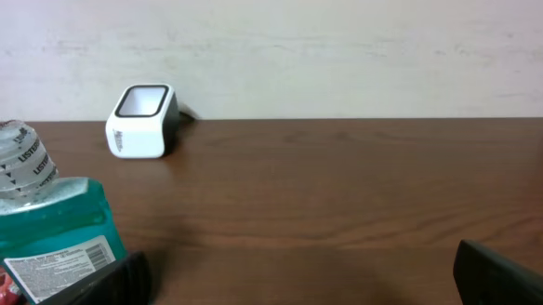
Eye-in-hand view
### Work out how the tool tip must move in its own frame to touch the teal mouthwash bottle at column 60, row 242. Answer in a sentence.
The fingertips will meet the teal mouthwash bottle at column 60, row 242 after a gripper-frame move of 147 millimetres to the left, 52 millimetres down and 77 millimetres forward.

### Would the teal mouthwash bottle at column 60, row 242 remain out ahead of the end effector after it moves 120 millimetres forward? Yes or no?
no

